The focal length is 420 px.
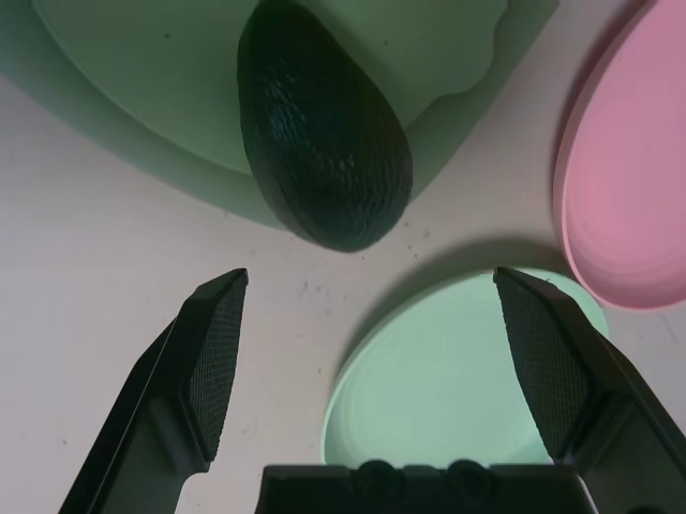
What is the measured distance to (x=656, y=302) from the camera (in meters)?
0.250

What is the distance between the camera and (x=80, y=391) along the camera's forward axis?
21.2 cm

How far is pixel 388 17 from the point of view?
17.5 centimetres

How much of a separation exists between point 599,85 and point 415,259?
12.2 cm

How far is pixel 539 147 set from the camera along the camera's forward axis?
0.217m

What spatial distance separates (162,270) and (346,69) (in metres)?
0.123

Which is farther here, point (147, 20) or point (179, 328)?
point (147, 20)

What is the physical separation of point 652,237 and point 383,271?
0.167m

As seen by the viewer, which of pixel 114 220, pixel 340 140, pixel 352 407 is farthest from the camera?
pixel 352 407

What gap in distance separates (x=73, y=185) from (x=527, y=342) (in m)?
0.182

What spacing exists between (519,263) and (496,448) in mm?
135

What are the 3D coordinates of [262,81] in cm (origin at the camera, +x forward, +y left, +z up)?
(13.8, 2.5, 5.7)

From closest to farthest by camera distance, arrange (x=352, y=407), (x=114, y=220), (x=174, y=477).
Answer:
(x=174, y=477), (x=114, y=220), (x=352, y=407)

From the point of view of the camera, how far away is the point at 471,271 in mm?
234

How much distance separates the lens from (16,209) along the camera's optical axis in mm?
174

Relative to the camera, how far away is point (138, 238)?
19.1 cm

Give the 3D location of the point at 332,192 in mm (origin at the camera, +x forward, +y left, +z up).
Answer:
(147, 2, 22)

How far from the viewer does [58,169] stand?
172mm

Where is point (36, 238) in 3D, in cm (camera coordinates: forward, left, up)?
(18.1, 13.0, 0.8)

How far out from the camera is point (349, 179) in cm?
14.6

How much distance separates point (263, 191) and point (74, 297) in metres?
0.109

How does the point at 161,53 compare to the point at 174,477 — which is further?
the point at 161,53
